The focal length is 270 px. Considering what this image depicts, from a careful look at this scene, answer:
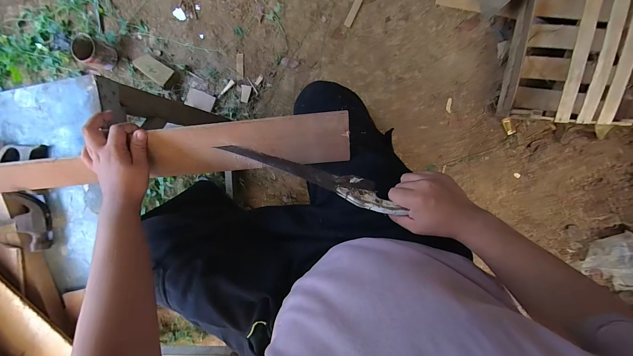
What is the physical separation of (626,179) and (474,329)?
110.2 cm

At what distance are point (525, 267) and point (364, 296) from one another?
239mm

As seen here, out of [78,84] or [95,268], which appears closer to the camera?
[95,268]

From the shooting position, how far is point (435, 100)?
960mm

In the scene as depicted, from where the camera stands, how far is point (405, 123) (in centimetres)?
99.0

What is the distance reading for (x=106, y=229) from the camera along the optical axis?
41.4cm

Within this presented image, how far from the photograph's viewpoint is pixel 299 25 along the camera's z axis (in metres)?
0.995

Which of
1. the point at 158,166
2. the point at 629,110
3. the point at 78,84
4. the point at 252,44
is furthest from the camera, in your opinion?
the point at 252,44

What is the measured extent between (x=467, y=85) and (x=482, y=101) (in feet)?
0.251

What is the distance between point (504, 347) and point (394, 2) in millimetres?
1076

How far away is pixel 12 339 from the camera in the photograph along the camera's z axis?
1.687 feet

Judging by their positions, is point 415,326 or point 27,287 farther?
point 27,287

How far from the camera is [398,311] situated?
0.258 m

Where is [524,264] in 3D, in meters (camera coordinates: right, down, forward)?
(0.283, 0.117, 0.367)

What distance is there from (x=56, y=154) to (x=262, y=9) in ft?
2.686

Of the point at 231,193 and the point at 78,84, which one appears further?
the point at 231,193

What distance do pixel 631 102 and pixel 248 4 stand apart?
1255mm

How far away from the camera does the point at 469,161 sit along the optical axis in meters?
0.968

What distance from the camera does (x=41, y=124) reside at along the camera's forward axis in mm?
557

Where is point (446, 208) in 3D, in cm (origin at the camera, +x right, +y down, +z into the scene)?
(19.2, 4.5, 39.8)

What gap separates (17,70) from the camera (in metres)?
1.112

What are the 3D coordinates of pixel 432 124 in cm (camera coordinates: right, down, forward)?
(41.9, -19.3, 97.3)

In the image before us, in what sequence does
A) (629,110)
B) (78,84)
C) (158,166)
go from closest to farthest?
1. (158,166)
2. (78,84)
3. (629,110)
